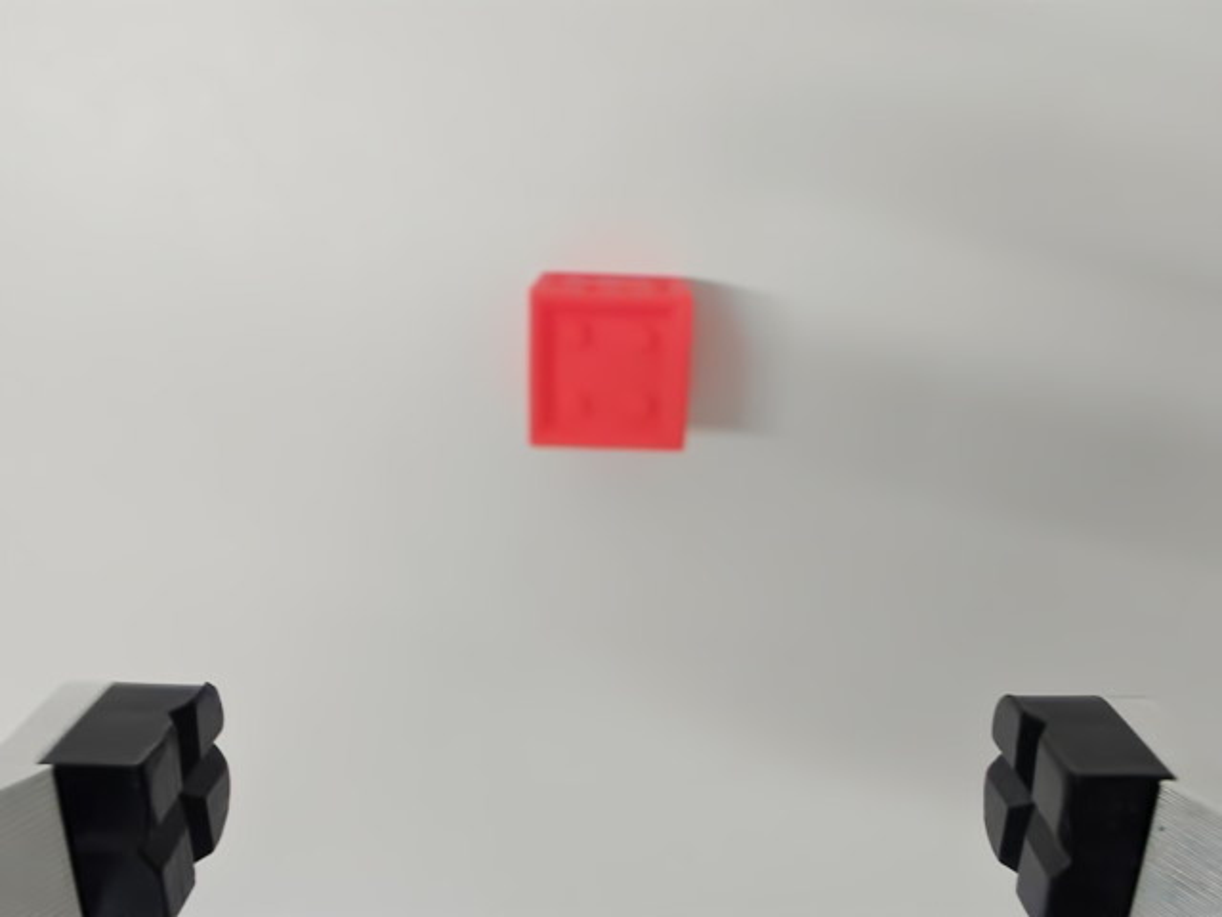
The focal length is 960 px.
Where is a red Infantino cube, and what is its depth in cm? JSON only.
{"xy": [608, 335], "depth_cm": 32.0}
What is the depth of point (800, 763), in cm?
42.1
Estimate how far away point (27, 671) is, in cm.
40.8
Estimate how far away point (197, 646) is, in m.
0.405
